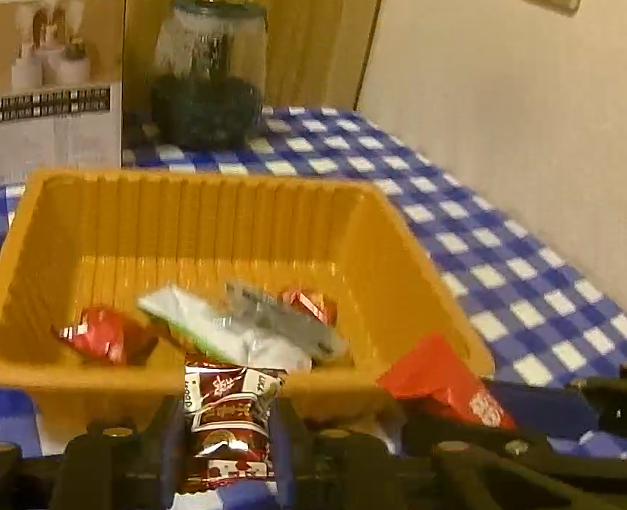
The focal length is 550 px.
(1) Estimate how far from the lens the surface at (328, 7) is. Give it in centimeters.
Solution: 69.6 cm
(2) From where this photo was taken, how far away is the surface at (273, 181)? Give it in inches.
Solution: 16.4 in
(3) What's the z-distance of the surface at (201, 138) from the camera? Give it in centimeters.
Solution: 57.0 cm
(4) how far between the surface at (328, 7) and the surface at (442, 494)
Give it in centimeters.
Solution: 71.7 cm
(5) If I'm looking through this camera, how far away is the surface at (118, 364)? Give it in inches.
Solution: 11.0 in
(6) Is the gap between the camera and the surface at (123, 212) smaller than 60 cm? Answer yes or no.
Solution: yes
